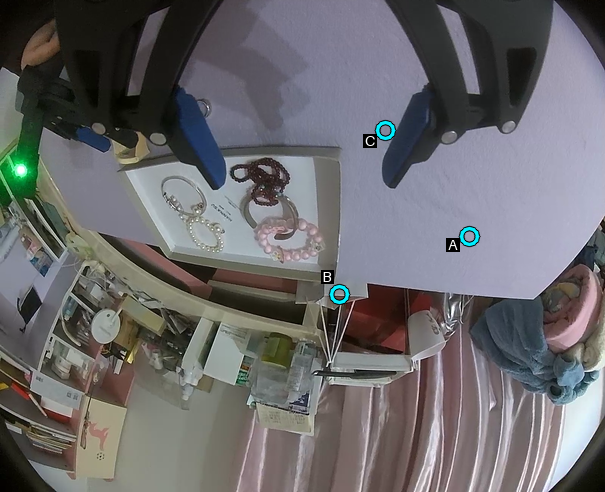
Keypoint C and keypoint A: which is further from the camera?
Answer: keypoint A
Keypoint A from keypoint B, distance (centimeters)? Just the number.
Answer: 36.6
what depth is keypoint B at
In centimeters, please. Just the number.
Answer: 55.9
